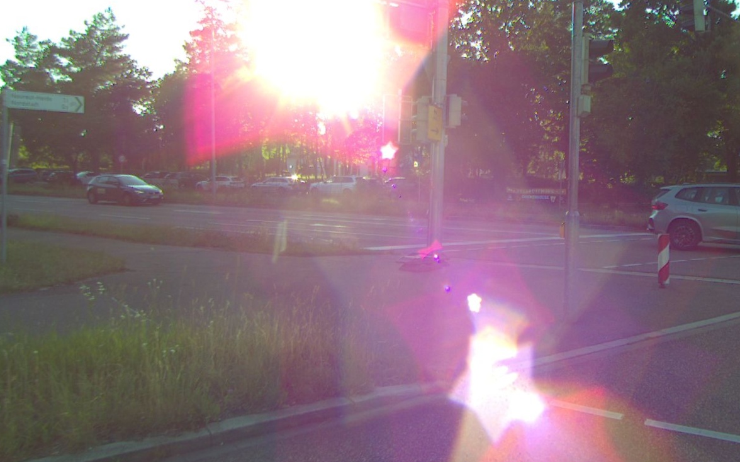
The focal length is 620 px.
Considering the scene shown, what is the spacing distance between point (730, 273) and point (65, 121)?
2257 inches

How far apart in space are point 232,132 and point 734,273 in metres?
72.0

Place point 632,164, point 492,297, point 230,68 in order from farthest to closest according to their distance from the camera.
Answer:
point 230,68 → point 632,164 → point 492,297

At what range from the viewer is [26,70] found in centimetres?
5257

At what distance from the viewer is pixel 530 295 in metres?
8.36

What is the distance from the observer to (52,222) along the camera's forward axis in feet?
59.2

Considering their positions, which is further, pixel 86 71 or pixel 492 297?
pixel 86 71

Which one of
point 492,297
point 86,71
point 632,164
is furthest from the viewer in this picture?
point 86,71

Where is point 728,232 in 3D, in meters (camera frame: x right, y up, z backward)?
(8.47, -0.04, -14.37)

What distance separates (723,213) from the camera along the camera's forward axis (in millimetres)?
14365

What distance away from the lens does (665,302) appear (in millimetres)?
8002

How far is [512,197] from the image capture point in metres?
41.3

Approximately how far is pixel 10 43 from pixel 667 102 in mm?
51057

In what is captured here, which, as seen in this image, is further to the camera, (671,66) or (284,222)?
(671,66)

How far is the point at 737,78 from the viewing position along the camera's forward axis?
4037cm

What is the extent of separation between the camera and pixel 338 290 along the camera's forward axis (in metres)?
8.44

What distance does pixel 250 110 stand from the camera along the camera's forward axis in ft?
212

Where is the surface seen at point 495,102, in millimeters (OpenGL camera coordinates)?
(7625, 7490, -37171)

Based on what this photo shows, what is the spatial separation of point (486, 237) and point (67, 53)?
49.4m

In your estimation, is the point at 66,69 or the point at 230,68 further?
the point at 230,68

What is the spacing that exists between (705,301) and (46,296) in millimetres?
8185

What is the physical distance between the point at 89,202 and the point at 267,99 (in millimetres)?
33329

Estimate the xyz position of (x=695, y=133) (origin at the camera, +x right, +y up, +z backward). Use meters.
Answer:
(21.18, 6.07, -39.32)
